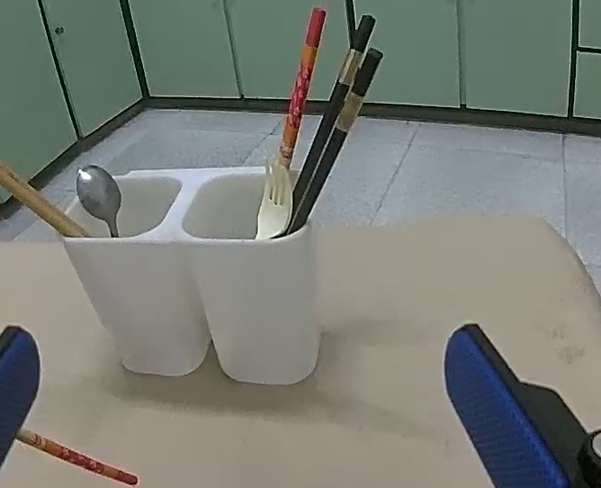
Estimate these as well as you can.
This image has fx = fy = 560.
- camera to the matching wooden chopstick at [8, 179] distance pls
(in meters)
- 0.271 m from the camera.
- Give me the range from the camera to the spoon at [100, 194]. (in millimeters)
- Maybe 338 mm.
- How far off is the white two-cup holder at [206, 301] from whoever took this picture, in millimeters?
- Estimated at 317 mm.
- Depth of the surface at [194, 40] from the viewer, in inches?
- The depth is 77.3 in.
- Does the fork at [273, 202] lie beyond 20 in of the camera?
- No
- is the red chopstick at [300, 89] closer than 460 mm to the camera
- Yes
